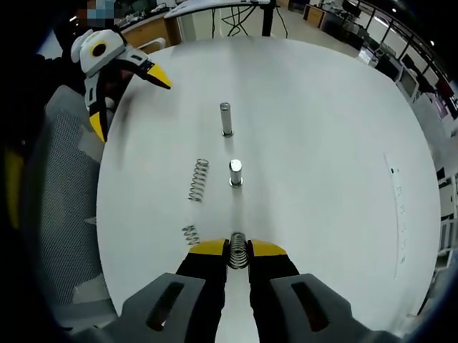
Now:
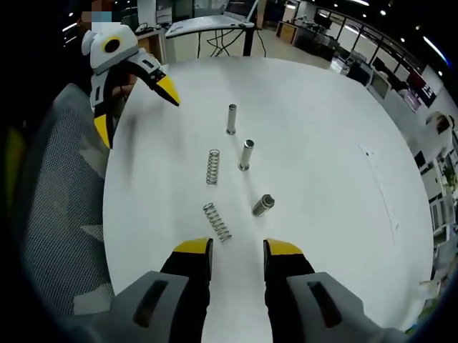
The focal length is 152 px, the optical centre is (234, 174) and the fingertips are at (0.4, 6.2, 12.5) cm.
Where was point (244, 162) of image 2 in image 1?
[235, 179]
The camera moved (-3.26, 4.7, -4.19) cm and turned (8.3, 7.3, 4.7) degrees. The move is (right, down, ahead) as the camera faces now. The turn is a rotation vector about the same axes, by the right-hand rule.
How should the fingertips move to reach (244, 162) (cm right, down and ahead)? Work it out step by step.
Same point in image 1: (235, 179)
Lens distortion: small
Corrected for the turn = (235, 179) rotated by (-8.3, -7.3, -4.7) degrees = (217, 202)
Disparity in y = 202 − 162 = 40 px
Pixels from centre = 202 − 174 = 28 px
Depth = (focal length × move down − pixels from centre × move ahead) / disparity = (152 × 4.7 − 28 × (-4.19)) / 40 = (714.4 − (-117.32)) / 40 = 831.72 / 40 = 20.8 cm
Right of the camera = (x − centre x) × depth / focal length = (244 − 234) × 20.8 / 152 = 1.4 cm
Down from the camera = (y − centre y) × depth / focal length = (162 − 174) × 20.8 / 152 = -1.6 cm
Offset = (right, down, depth) − fingertips = (1.4, -1.6, 20.8) − (0.4, 6.2, 12.5) = (1.0, -7.8, 8.3) cm
Between the fingers? no
